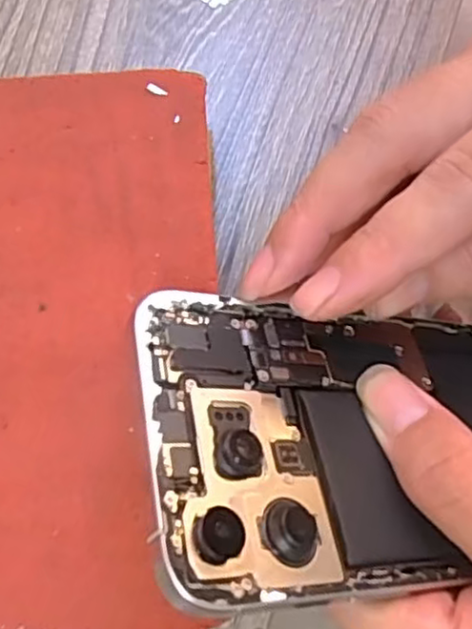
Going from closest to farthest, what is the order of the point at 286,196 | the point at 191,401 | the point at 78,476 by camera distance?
1. the point at 191,401
2. the point at 78,476
3. the point at 286,196

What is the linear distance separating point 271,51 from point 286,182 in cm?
5.1

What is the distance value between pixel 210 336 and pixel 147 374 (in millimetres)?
24

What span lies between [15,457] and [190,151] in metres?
0.101

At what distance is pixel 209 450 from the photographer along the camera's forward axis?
0.165 m

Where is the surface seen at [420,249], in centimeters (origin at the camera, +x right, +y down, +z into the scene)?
(4.7, -1.7, 17.1)

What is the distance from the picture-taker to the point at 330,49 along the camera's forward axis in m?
0.240

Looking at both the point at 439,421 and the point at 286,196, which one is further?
the point at 286,196

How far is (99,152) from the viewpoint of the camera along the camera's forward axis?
19.4 centimetres

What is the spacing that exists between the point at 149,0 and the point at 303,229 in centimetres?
12.3

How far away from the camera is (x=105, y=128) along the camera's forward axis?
0.637ft

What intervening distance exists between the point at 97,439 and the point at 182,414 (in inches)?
1.51

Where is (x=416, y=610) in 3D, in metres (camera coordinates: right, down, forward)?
(0.042, 0.067, 0.171)

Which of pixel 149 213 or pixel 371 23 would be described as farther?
pixel 371 23

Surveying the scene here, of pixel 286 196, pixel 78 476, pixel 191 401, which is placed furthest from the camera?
pixel 286 196

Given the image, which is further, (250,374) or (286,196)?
(286,196)

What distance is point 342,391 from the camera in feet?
0.644

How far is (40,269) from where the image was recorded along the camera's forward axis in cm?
19.3

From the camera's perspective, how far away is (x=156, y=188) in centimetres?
19.5

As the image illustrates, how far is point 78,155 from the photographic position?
0.635 ft

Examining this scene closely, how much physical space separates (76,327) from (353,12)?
6.19 inches

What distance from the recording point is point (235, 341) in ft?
0.613

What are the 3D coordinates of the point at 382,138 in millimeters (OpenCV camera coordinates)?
(39, -47, 175)
